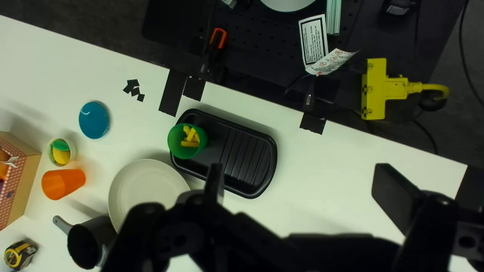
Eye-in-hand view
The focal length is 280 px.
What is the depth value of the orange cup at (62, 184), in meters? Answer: It's about 0.701 meters away.
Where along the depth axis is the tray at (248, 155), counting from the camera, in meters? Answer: Looks like 0.637 meters.
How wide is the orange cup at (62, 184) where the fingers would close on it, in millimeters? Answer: I'd estimate 69 millimeters.
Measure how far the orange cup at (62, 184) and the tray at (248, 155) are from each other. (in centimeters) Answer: Roughly 47.8 centimeters in a straight line.
